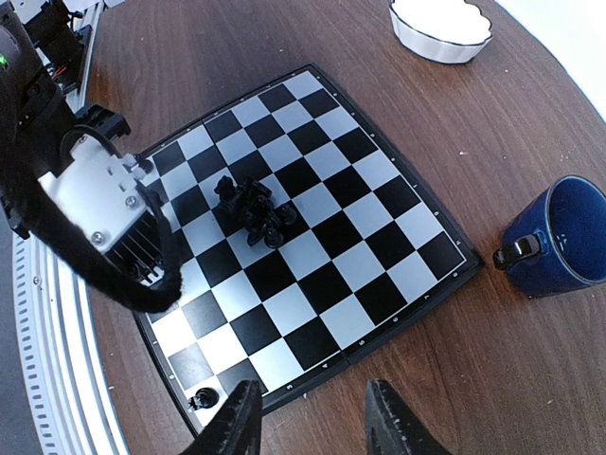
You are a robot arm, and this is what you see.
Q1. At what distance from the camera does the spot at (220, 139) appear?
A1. 30.3 centimeters

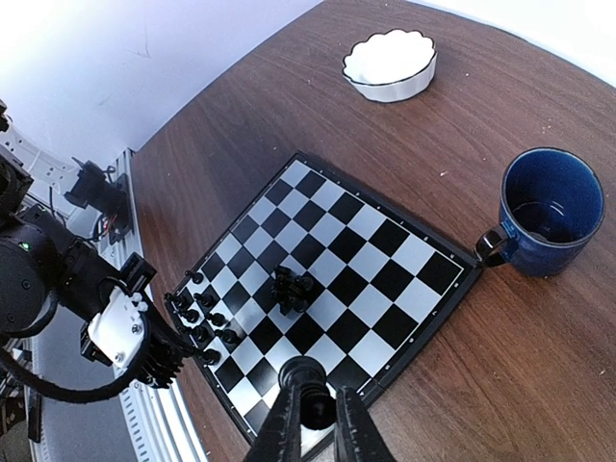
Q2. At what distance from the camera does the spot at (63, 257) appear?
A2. 20.9 centimeters

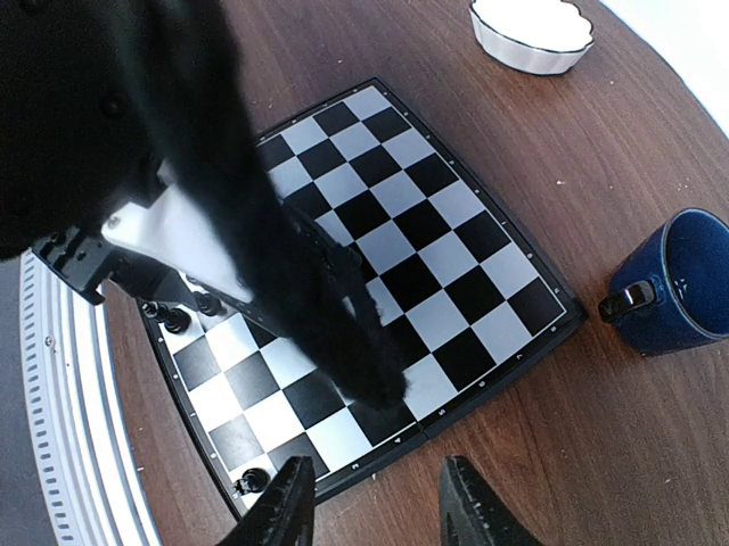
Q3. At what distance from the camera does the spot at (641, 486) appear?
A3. 21.0 centimeters

